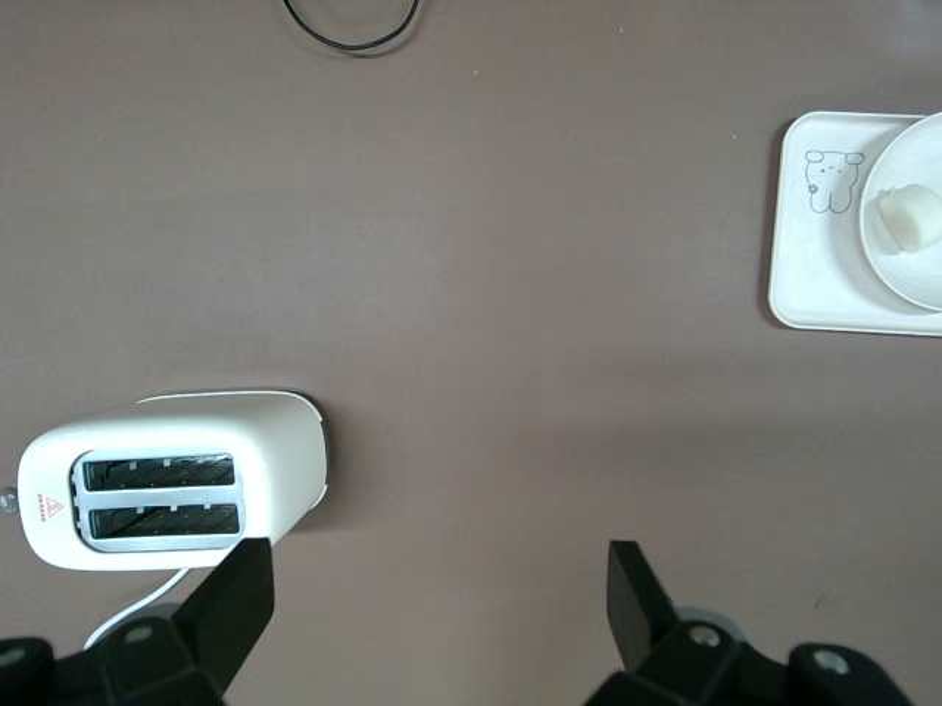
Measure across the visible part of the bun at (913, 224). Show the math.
True size: about 6.6 cm
Opposite edges: (905, 187), (919, 249)
Apparent size = sqrt((919 - 905)^2 + (249 - 187)^2) = 64 px
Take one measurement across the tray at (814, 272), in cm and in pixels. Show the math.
True size: about 22.6 cm
Opposite edges: (854, 330), (861, 114)
Apparent size = sqrt((861 - 854)^2 + (330 - 114)^2) = 216 px
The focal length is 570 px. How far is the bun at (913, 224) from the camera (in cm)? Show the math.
Distance from the camera = focal length * true size / apparent size = 570 * 6.6 / 64 = 58.8 cm
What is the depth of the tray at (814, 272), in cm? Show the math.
Distance from the camera = focal length * true size / apparent size = 570 * 22.6 / 216 = 59.6 cm
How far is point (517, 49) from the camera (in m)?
0.60
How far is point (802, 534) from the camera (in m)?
0.62
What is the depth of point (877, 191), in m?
0.59
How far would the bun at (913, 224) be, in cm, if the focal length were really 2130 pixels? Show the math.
Distance from the camera = focal length * true size / apparent size = 2130 * 6.6 / 64 = 219.7 cm
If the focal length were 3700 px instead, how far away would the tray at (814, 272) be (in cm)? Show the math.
Distance from the camera = focal length * true size / apparent size = 3700 * 22.6 / 216 = 387.1 cm
